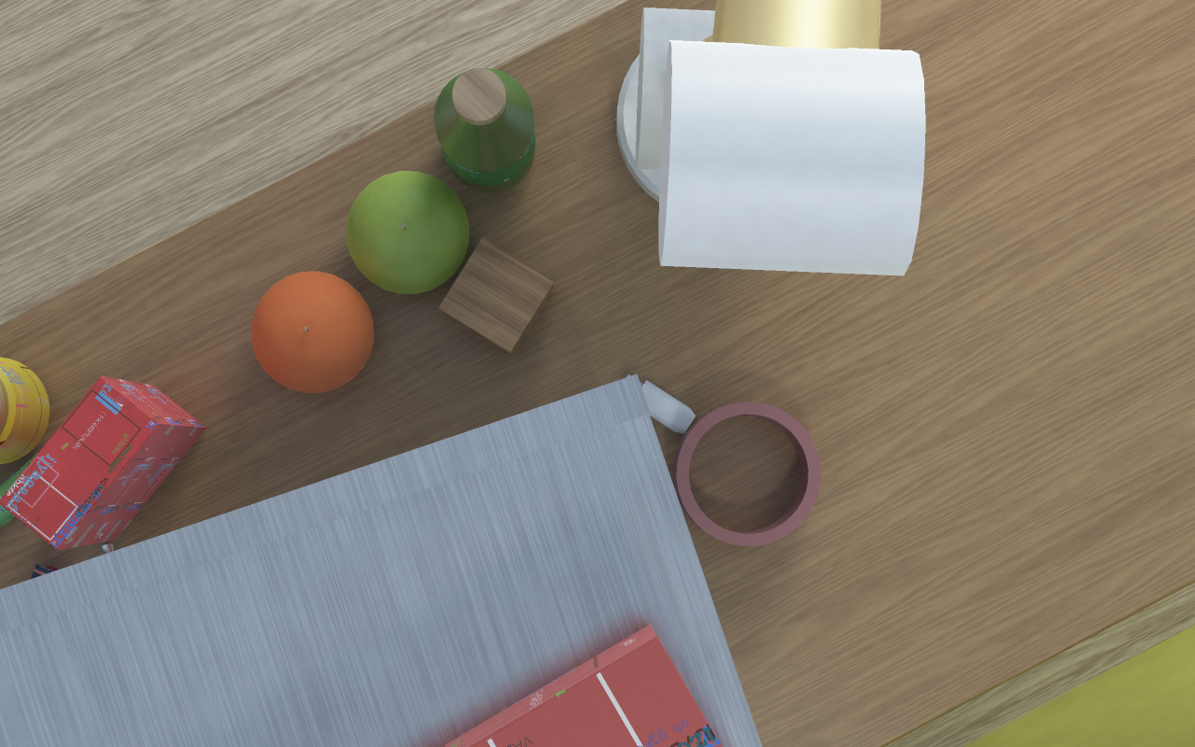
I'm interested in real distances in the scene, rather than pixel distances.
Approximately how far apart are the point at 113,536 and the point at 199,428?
0.294 feet

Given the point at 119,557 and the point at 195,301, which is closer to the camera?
the point at 119,557

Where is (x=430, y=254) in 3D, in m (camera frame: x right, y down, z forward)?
(-0.105, -0.075, 1.516)

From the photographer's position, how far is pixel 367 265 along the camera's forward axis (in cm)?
152.5

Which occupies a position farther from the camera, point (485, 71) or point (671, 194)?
point (485, 71)

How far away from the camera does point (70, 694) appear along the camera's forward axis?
0.98m

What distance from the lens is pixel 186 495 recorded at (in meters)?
1.57

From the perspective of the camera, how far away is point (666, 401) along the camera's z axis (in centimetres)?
157.2

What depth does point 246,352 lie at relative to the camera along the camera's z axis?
1578 millimetres

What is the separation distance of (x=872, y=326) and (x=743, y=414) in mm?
117

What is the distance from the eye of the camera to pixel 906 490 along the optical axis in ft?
5.19

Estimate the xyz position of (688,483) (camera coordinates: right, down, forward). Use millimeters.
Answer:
(58, 70, 1532)

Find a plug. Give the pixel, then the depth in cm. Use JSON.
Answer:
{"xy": [667, 408], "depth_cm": 157.1}

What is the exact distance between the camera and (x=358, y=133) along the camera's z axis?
2328mm

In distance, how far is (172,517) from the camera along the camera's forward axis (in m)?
1.57

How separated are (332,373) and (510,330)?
0.12 m

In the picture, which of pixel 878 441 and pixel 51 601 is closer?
pixel 51 601

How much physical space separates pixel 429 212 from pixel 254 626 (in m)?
0.57
